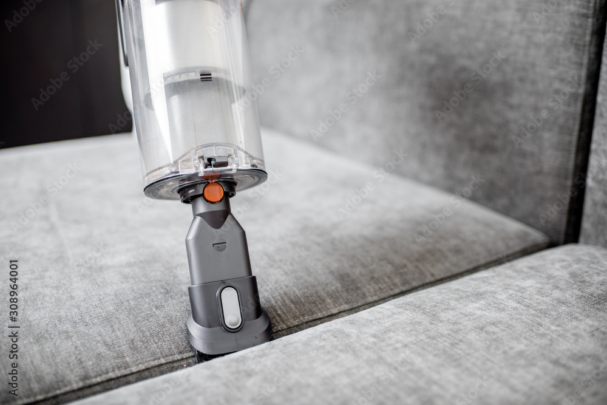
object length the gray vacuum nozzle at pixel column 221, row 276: 0.13 meters
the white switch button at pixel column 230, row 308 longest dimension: 0.03 meters
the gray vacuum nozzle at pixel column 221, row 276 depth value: 0.45 meters
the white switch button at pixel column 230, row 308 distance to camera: 0.45 meters
